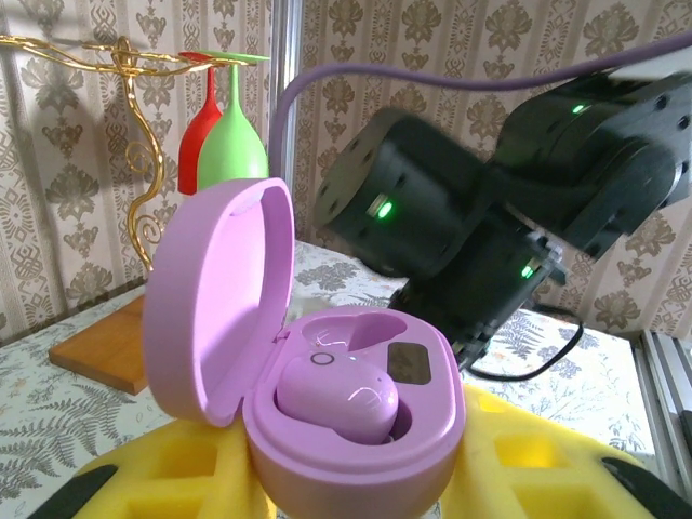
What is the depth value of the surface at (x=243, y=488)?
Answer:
6.1 centimetres
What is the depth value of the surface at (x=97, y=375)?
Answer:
45.6 centimetres
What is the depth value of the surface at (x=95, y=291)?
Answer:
60.3 centimetres
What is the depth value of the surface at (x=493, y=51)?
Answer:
66.5 centimetres
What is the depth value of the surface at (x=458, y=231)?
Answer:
19.6 centimetres
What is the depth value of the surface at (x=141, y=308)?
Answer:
56.5 centimetres
